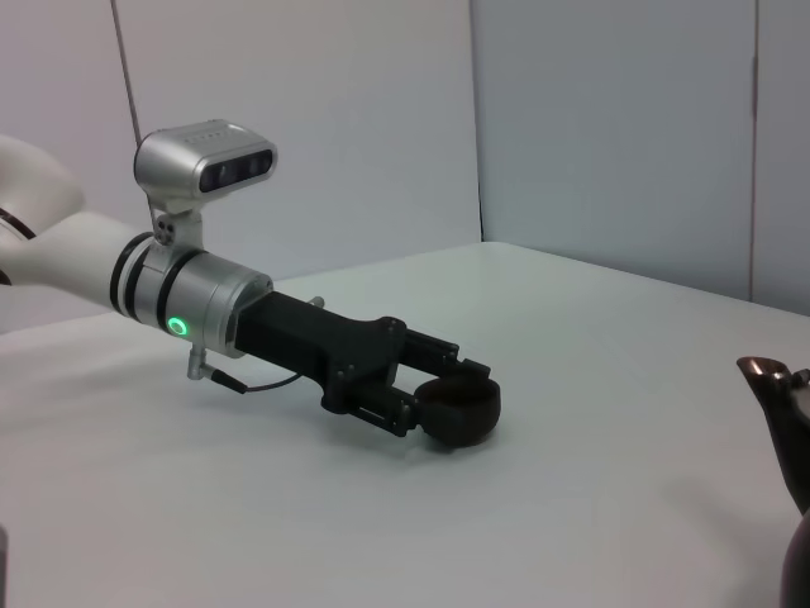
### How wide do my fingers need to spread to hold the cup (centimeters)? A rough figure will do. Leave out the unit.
5

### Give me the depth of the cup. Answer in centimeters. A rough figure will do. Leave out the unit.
42

